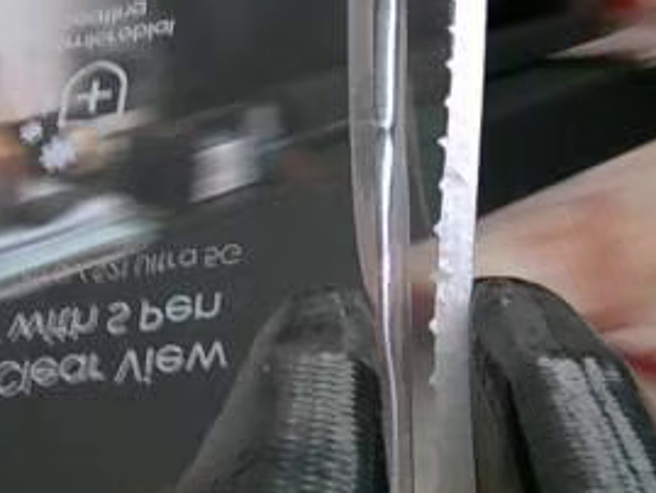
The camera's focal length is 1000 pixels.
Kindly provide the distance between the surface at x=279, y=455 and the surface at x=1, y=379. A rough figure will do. 3 inches
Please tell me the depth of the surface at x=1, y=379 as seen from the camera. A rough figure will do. 5 inches
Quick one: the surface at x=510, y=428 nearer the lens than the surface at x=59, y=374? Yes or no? yes
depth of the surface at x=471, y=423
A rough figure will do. 3 inches
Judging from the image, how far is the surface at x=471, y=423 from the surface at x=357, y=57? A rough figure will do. 2 inches
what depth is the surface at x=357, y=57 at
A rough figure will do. 5 inches
